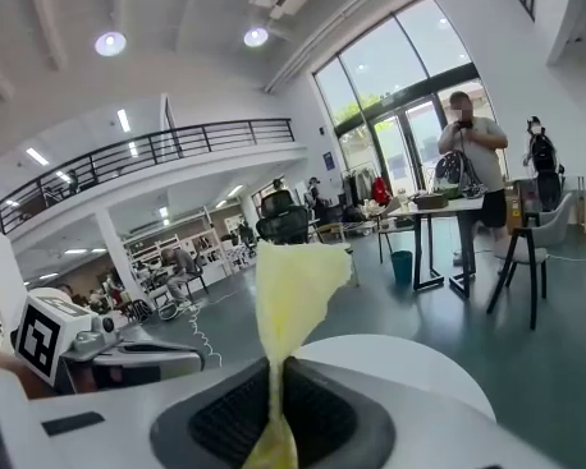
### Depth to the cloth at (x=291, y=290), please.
108 mm.

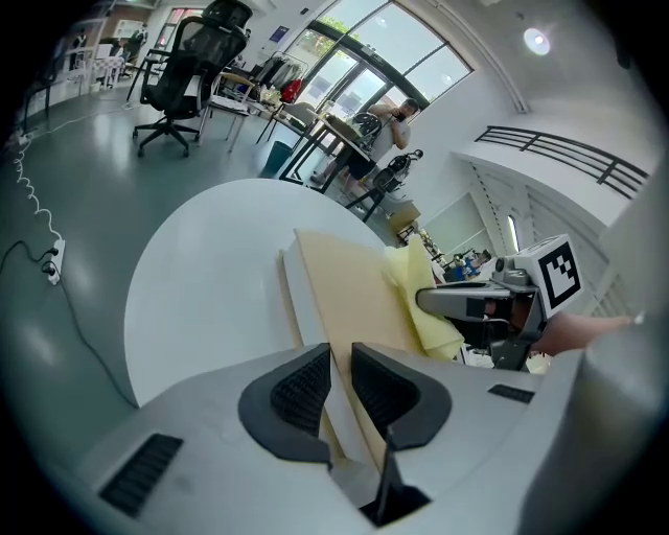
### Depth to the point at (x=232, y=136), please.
1346 mm.

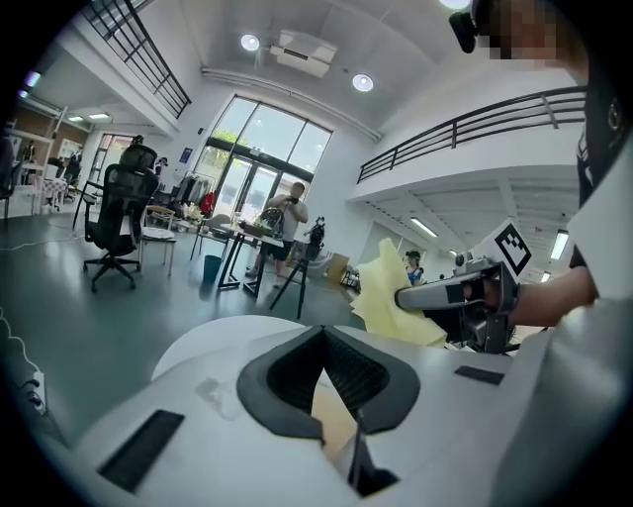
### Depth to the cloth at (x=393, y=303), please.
167 mm.

